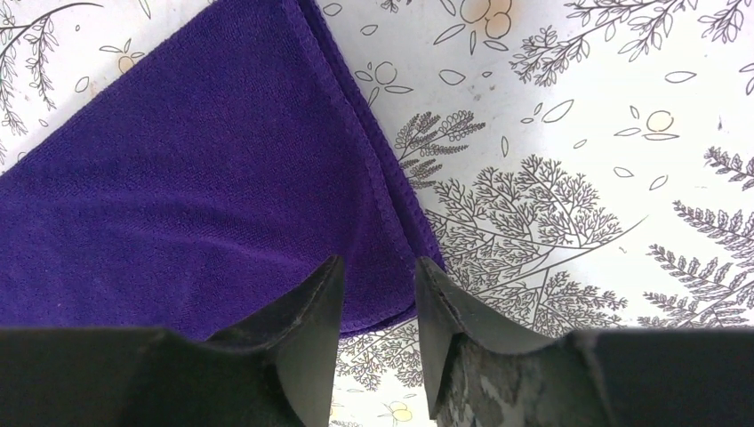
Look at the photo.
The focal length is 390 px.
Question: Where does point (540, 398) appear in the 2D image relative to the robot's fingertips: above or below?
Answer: Point (540, 398) appears below the robot's fingertips in the 2D image.

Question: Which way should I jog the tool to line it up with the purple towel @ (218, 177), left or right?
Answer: From what I can see, left.

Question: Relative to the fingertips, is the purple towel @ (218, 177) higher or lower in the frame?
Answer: The purple towel @ (218, 177) is higher in the frame.

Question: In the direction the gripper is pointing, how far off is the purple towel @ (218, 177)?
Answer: Around 4.3 centimetres to go.

